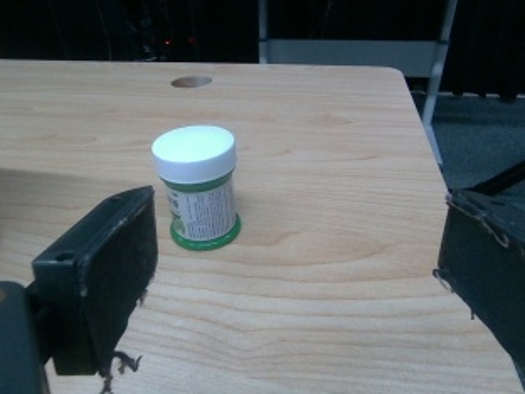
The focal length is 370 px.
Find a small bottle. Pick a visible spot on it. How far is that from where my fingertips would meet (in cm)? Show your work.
Where the fingertips would meet: at (290, 219), depth: about 11.2 cm
Small bottle: at (194, 149), depth: about 17.2 cm
Ahead = object depth - fingertip depth = 17.2 - 11.2 = 6.0 cm
Right of the fingertips: about -4.0 cm
Down from the fingertips: about -2.9 cm
Straight-line distance = sqrt(ahead^2 + right^2 + down^2) = sqrt(6.0^2 + (-4.0)^2 + (-2.9)^2) = 7.8 cm
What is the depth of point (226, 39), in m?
1.958
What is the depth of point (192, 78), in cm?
44.6
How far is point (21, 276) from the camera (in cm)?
18.0
